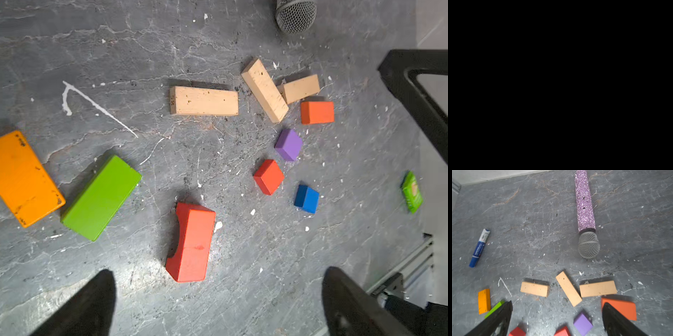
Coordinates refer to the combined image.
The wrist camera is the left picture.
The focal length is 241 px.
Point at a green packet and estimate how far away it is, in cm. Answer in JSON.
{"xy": [412, 191], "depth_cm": 54.6}
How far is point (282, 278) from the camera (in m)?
0.328
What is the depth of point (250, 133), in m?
0.297
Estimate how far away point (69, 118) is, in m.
0.193
